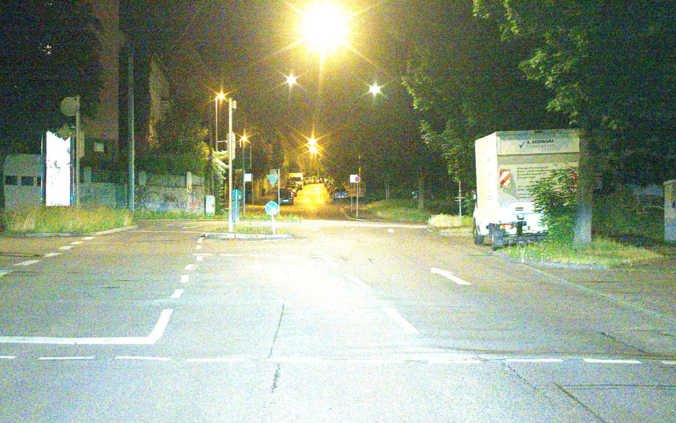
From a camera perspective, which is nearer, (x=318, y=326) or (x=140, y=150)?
(x=318, y=326)

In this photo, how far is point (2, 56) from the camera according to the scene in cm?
4786

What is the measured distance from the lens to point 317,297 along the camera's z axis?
60.6 feet

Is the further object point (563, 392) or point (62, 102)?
point (62, 102)

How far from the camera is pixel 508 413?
8872 millimetres

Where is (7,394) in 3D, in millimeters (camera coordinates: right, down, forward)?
(-2510, 1376, 9632)

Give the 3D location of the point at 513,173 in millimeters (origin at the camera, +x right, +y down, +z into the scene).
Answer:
(4340, -934, 31523)

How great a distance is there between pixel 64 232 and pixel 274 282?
58.1 ft

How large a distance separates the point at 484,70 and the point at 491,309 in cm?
2593

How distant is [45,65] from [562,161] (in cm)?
2441

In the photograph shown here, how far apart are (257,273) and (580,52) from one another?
955cm

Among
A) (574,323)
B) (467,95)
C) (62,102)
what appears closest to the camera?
(574,323)

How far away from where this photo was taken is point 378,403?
30.4ft

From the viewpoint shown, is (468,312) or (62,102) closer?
(468,312)

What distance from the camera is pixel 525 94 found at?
1675 inches

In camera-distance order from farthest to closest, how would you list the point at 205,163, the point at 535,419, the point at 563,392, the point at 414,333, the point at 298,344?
the point at 205,163 > the point at 414,333 > the point at 298,344 > the point at 563,392 > the point at 535,419

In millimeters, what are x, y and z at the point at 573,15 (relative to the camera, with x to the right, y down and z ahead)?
(4954, -4104, 26766)

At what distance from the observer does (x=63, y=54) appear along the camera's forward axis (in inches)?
1982

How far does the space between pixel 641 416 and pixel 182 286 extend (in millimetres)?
11971

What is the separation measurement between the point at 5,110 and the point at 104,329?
1380 inches

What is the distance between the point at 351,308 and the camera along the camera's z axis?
55.1ft

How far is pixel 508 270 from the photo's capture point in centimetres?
2552

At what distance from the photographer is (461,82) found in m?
43.6
